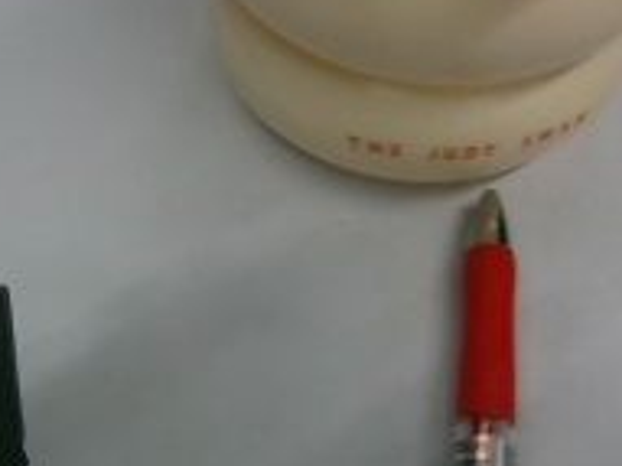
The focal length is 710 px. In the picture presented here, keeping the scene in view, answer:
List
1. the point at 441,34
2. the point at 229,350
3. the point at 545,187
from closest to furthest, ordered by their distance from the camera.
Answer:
the point at 441,34
the point at 229,350
the point at 545,187

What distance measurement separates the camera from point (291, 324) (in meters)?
0.156

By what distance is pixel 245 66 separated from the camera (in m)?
0.162

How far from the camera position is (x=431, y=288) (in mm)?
161

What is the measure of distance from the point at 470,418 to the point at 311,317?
0.134ft

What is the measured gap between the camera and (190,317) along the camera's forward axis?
15.7cm

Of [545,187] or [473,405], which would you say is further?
[545,187]

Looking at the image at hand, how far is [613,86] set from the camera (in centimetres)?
16.4

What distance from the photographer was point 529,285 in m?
0.162

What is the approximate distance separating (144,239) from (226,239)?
1.9cm

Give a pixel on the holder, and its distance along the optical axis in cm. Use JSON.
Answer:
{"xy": [447, 34], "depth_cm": 12.8}

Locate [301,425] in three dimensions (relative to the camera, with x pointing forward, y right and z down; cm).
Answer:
(14.5, -0.2, 4.0)

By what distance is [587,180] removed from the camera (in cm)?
17.6

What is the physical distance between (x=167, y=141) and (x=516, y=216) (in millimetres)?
88

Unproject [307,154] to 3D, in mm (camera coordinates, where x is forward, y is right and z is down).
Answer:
(179, -1, -19)

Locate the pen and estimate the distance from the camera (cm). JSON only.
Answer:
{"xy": [483, 392], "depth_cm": 14.0}

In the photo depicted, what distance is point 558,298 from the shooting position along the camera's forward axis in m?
0.160

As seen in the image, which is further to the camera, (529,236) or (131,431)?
(529,236)

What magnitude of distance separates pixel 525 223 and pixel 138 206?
9.2 centimetres
